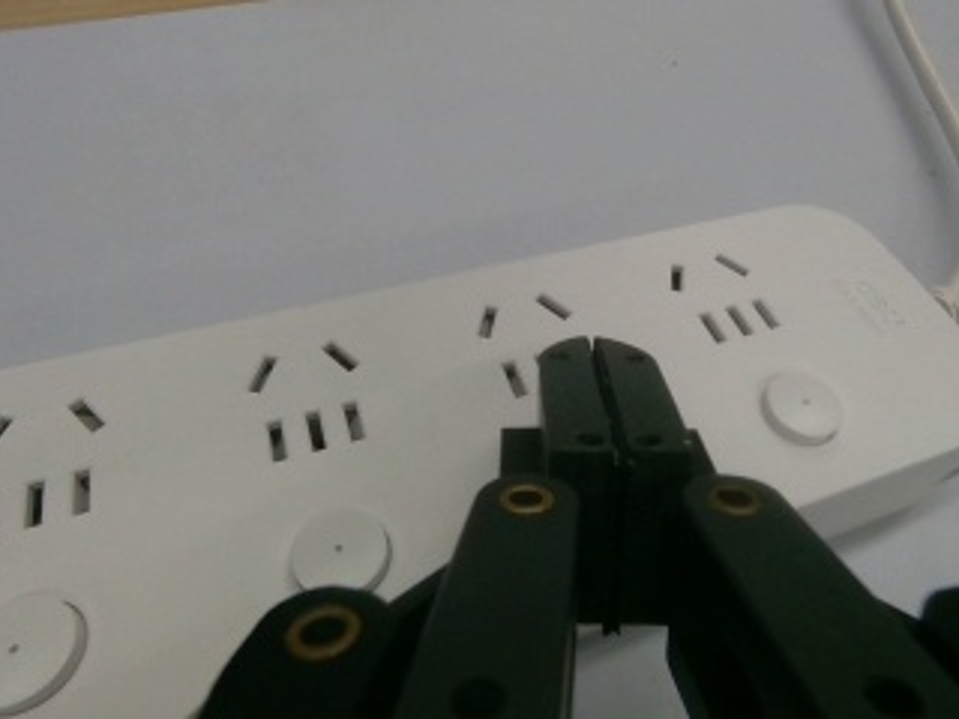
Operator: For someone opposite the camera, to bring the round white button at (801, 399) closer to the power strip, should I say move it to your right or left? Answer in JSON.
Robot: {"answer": "right"}
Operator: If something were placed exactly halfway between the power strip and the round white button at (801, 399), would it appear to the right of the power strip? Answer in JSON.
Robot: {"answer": "yes"}
